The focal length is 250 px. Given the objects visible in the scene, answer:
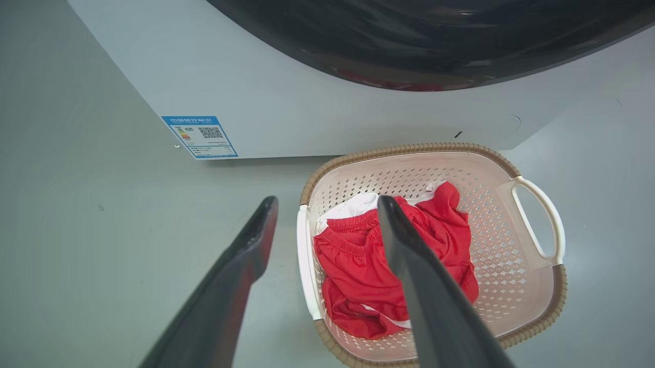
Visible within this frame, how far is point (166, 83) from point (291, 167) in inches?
9.29

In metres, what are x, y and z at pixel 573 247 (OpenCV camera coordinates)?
(0.502, 0.106, 0.488)

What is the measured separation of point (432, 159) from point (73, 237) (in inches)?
22.05

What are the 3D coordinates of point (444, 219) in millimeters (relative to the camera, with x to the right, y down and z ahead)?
(178, 35, 379)

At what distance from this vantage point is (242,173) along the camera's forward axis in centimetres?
45.1

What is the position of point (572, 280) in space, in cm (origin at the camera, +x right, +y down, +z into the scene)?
(47.3, 16.4, 46.0)

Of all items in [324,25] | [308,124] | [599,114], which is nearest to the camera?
[324,25]

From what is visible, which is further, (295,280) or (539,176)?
(539,176)

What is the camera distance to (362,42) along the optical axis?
205 millimetres

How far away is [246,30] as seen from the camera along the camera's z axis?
0.205m

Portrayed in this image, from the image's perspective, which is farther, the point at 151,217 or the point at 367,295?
the point at 151,217

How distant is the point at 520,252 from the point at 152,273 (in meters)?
0.527

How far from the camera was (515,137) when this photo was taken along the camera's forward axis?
0.434m

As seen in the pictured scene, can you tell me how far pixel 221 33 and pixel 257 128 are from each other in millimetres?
141

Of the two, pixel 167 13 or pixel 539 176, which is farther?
pixel 539 176

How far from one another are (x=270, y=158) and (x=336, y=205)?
0.171 metres

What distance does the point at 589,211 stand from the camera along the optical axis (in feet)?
1.733

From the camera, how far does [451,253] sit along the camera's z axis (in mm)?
353

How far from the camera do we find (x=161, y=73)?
0.253 metres

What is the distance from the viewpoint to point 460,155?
330mm

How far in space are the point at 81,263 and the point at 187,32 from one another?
0.384 metres

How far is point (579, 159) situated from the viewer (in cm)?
58.0

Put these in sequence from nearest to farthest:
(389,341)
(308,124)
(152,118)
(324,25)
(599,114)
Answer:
(324,25), (389,341), (308,124), (152,118), (599,114)
